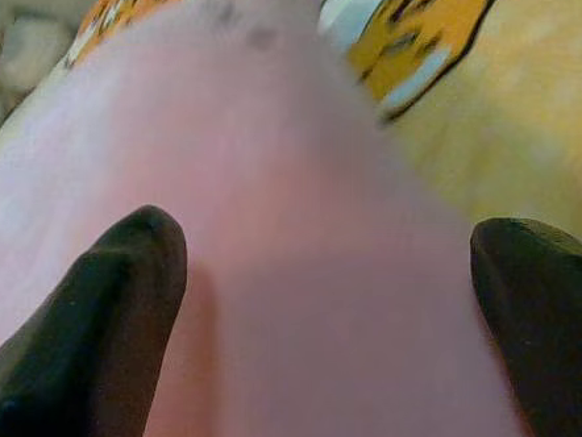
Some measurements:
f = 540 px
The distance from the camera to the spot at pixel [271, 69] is 18.1cm.
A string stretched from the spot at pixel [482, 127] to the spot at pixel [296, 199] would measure 12.6cm.
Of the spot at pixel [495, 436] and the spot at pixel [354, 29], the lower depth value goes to the spot at pixel [495, 436].
